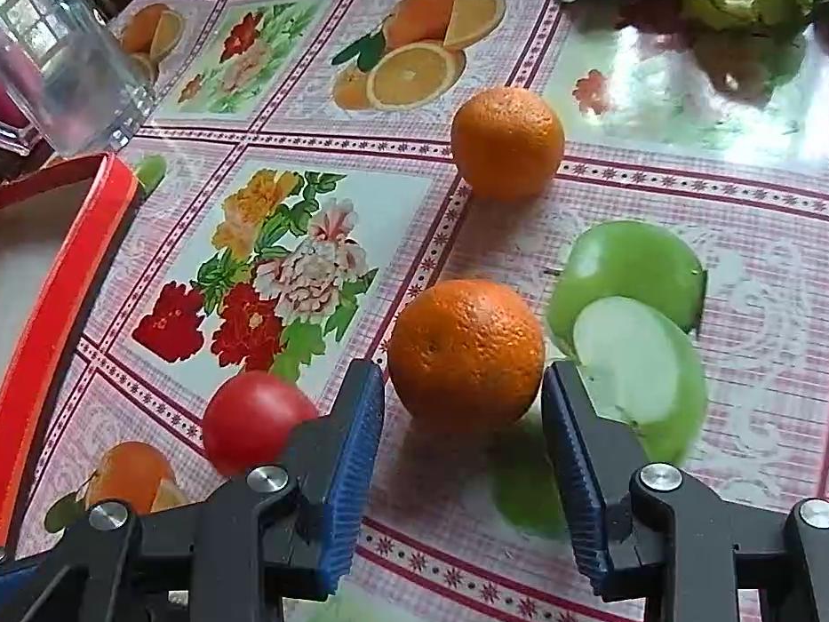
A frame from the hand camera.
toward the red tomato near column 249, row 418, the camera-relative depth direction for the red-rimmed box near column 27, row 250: closer
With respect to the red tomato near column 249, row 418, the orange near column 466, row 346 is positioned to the right in the frame.
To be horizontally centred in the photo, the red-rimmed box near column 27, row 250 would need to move right.
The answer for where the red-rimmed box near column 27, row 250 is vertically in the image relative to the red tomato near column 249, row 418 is up.
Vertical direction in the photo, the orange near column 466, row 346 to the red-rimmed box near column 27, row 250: up.
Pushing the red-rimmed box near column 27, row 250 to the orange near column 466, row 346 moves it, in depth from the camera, closer
